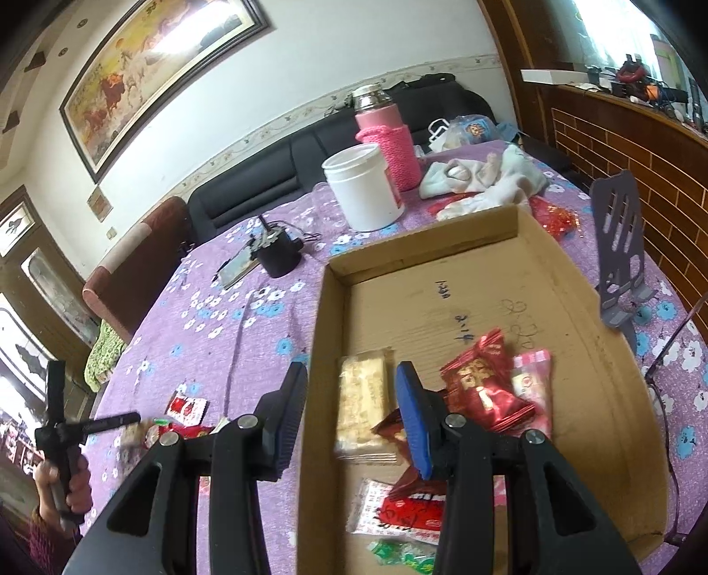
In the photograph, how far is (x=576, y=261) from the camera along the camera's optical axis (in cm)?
18.6

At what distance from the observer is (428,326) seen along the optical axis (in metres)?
0.216

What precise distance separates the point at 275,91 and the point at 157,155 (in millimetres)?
997

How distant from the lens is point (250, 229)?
58.9 cm

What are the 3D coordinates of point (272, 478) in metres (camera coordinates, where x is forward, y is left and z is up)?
(0.065, 0.023, -0.053)

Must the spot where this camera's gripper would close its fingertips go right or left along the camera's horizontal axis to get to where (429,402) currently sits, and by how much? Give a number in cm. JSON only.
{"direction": "right", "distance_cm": 2.5}

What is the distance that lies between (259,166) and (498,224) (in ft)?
4.706

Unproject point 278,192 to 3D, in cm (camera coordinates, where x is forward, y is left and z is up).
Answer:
(136.7, 40.0, 57.2)

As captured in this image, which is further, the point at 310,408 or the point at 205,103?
the point at 205,103

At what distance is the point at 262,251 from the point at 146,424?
307 millimetres

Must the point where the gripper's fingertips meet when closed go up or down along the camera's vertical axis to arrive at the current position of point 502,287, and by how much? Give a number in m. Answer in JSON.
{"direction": "up", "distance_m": 0.045}

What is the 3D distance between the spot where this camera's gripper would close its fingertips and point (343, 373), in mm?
82

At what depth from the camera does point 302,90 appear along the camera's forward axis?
3.964ft

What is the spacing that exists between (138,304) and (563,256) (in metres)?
1.695

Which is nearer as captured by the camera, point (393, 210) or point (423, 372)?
point (423, 372)

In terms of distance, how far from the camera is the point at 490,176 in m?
0.286

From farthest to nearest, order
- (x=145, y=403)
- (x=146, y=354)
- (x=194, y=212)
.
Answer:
(x=194, y=212) > (x=146, y=354) > (x=145, y=403)

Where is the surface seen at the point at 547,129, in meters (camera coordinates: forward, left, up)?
(0.826, -0.901, 0.775)

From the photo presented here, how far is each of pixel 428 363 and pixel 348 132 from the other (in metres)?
1.331

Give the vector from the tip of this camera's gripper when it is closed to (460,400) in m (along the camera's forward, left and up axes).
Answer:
(0.008, -0.061, -0.022)

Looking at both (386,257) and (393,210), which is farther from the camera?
(393,210)

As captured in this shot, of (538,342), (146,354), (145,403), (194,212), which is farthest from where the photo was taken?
(194,212)

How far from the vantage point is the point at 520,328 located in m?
0.177

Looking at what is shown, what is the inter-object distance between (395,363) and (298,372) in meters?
0.114

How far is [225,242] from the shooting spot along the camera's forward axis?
61.3 cm

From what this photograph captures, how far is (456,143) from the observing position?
2.926 ft

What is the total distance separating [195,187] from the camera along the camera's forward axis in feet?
5.248
